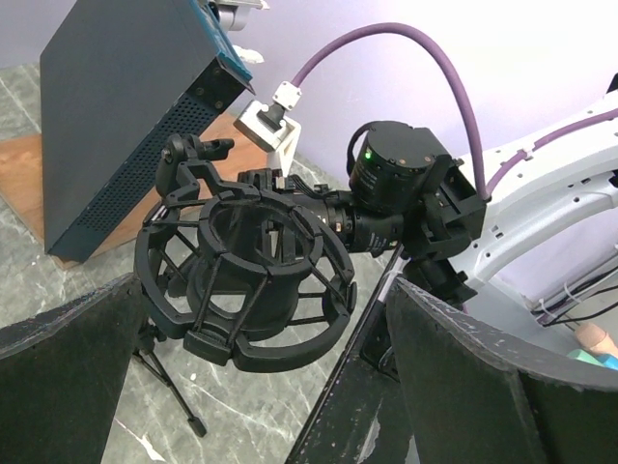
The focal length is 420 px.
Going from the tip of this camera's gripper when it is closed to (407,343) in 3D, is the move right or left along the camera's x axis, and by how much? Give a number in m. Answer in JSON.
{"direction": "right", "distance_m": 0.046}

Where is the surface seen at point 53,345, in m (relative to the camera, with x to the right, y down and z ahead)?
(-0.055, 0.024, 0.085)

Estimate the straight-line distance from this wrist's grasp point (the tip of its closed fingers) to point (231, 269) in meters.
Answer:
0.031

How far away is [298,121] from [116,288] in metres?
0.786

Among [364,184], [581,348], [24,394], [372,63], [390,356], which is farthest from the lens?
[581,348]

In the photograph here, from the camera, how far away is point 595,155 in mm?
400

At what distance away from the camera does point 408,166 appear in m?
0.315

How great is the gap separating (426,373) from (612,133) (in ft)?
1.316

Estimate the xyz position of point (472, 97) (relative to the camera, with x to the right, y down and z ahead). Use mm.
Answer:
(271, -224, 710)

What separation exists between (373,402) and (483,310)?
33.1 cm

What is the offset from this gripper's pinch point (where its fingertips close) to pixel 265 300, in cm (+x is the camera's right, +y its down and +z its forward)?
(-0.3, 1.1, 3.0)

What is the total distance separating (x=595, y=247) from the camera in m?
0.751

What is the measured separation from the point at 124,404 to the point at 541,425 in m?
0.430

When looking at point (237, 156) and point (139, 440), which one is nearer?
point (139, 440)

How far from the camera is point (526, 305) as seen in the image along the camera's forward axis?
2.726 ft

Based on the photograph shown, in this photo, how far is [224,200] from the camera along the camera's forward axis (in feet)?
0.675

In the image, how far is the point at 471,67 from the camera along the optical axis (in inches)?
27.17

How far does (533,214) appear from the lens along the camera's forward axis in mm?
485

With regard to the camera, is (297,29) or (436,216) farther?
(297,29)

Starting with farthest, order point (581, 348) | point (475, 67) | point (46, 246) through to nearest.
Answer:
point (581, 348)
point (475, 67)
point (46, 246)

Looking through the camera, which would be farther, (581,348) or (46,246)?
(581,348)

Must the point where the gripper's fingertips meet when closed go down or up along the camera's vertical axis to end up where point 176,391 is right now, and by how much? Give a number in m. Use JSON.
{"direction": "down", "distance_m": 0.151}

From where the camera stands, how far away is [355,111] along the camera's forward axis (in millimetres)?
807

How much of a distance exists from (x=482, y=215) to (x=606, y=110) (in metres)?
0.158

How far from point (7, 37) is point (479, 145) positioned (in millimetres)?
719

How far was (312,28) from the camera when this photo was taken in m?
0.762

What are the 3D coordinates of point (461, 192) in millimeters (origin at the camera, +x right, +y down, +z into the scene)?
(141, -36, 398)
